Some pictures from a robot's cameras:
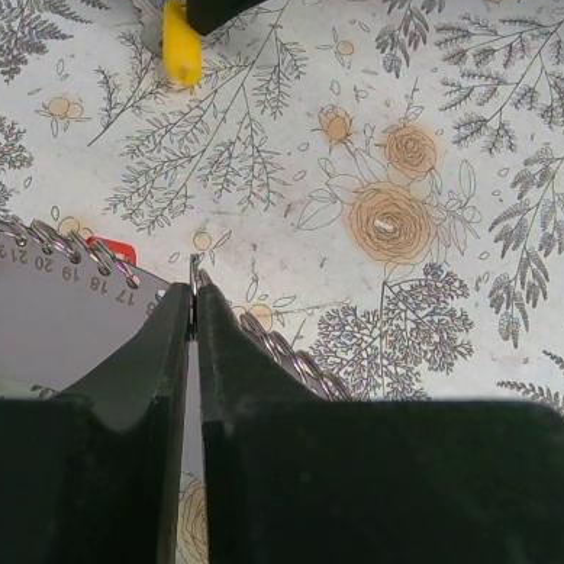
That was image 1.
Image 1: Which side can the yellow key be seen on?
left
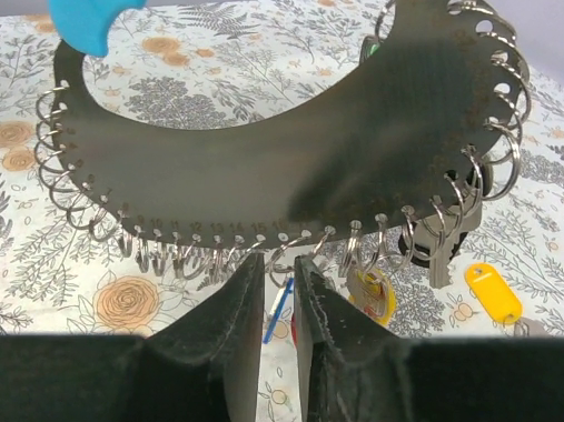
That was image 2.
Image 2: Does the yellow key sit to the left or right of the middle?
right
